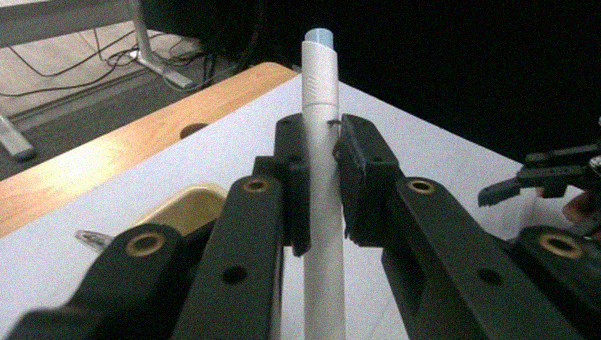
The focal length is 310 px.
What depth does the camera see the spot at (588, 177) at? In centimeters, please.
~28.1 cm
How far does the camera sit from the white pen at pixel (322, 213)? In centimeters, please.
~10.1 cm
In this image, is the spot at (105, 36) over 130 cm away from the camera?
Yes
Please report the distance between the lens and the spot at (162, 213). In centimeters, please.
~18.3 cm
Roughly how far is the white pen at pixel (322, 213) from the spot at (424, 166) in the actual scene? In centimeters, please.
~34.4 cm
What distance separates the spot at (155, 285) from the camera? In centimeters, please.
~5.3 cm
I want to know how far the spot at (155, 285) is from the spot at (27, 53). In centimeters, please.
~225.9 cm
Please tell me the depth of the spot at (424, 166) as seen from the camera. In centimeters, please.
~40.6 cm
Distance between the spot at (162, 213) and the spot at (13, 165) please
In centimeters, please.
~134.7 cm
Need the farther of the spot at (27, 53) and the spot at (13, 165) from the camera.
The spot at (27, 53)
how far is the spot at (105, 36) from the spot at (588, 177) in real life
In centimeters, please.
~235.4 cm
